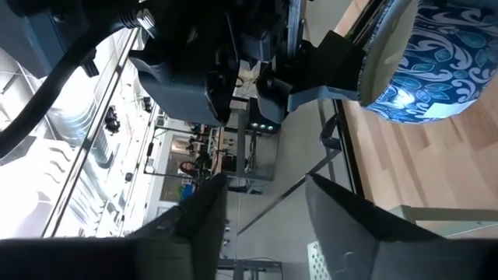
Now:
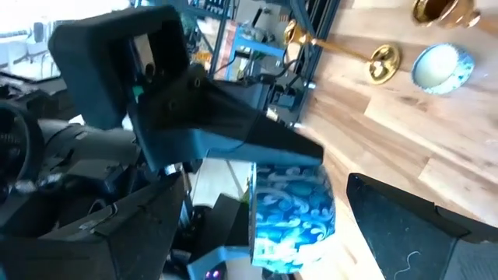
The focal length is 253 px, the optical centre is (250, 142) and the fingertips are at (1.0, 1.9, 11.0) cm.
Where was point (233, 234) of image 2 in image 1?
[336, 77]
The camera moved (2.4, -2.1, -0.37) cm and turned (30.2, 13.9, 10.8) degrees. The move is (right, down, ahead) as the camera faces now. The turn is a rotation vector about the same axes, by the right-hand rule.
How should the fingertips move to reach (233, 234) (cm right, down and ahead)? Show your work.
Same point in image 1: (336, 77)
Lens distortion: small
Without the rotation = (336, 77) rotated by (-30.2, -13.9, -10.8) degrees = (270, 205)
Shift in x = 270 - 233 = 37 px
Pixels from centre = 270 - 250 = 20 px
Depth = (focal length * move right - pixels from centre * move ahead) / shift = (253 * 2.4 - 20 * (-0.37)) / 37 = (607.2 - (-7.4)) / 37 = 614.6 / 37 = 16.6 cm
Right of the camera = (x - centre x) * depth / focal length = (233 - 250) * 16.6 / 253 = -1.1 cm
Down from the camera = (y - centre y) * depth / focal length = (234 - 142) * 16.6 / 253 = 6.0 cm
From the fingertips = (right, down, depth) - fingertips = (-1.1, 6.0, 16.6) - (1.0, 1.9, 11.0) = (-2.1, 4.1, 5.6) cm
Is that point where the fingertips would close? no
